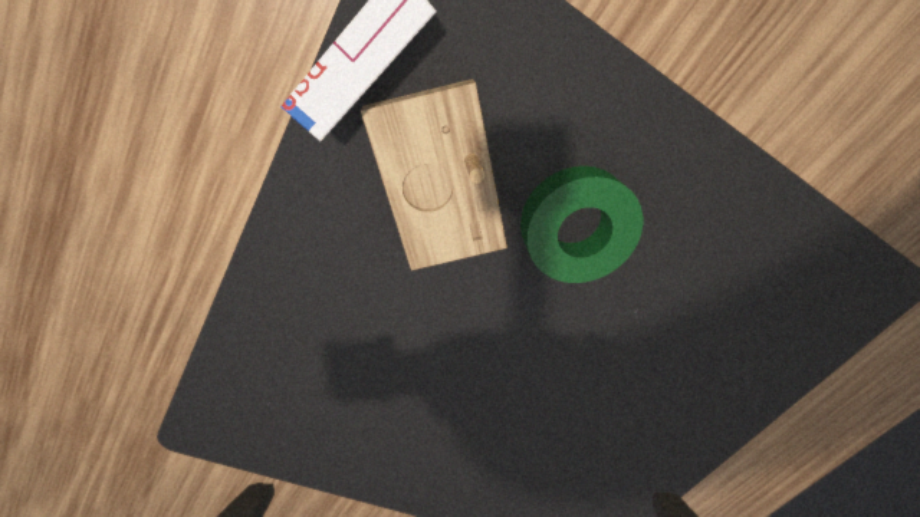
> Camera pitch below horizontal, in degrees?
approximately 60 degrees
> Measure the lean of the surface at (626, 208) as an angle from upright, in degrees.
approximately 90 degrees
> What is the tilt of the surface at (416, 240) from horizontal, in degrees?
approximately 0 degrees
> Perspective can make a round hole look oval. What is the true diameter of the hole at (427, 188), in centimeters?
approximately 3 centimetres
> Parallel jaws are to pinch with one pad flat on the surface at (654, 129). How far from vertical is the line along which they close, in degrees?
approximately 0 degrees
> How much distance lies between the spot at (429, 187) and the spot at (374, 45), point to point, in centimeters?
approximately 8 centimetres
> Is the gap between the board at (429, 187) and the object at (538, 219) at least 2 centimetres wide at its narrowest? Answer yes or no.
no
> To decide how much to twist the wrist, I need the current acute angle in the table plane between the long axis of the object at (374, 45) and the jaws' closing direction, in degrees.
approximately 44 degrees
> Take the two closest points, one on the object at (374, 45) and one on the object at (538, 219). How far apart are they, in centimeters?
approximately 10 centimetres
